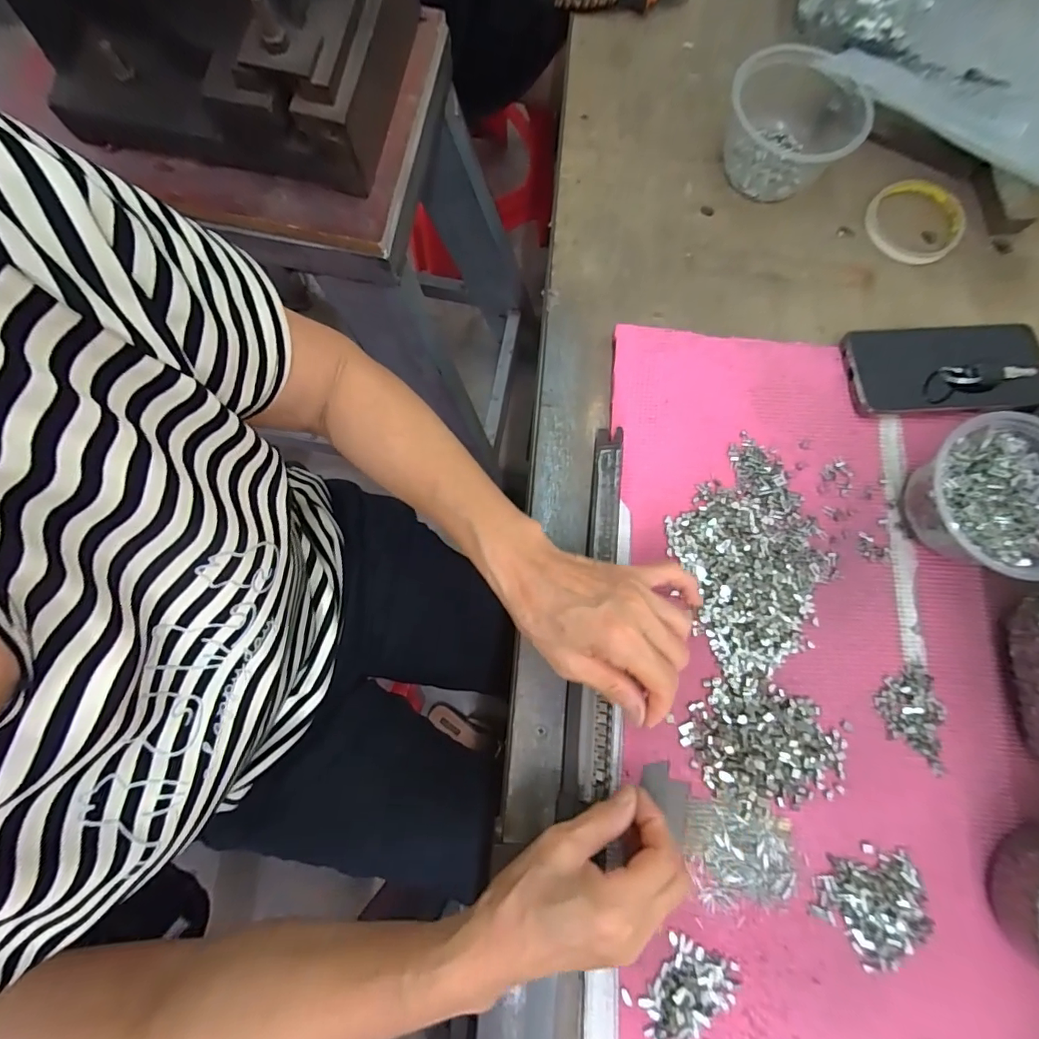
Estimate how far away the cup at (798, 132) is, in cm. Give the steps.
Opposite edges: (785, 43), (785, 199)
True size ≈ 13.9 cm
Apparent size = 199 - 43 = 156 px
Focal length ≈ 490 px
Distance from the camera = focal length · true size / apparent size = 490 · 13.9 / 156 = 43.7 cm
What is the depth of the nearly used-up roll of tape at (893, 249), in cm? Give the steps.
Opposite edges: (863, 222), (966, 222)
True size ≈ 9.5 cm
Apparent size = 966 - 863 = 103 px
Distance from the camera = focal length · true size / apparent size = 490 · 9.5 / 103 = 45.2 cm
